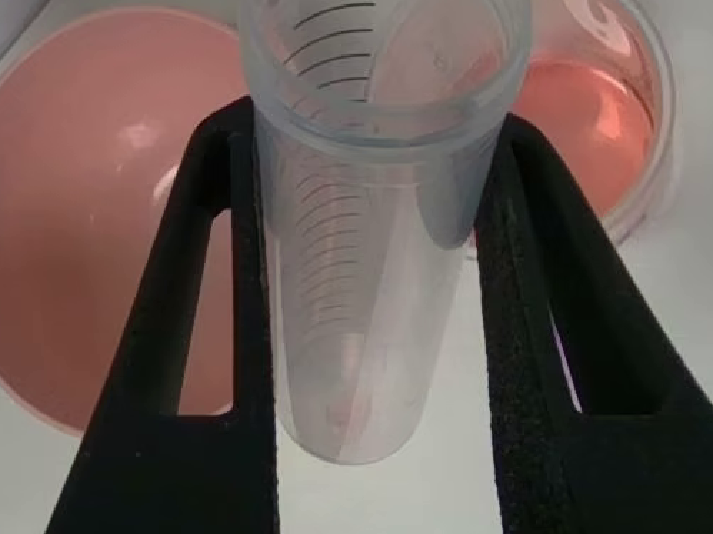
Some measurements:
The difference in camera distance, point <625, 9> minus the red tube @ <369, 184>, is 5 inches.
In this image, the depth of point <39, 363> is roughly 13 inches.
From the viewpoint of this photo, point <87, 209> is 15 inches away.
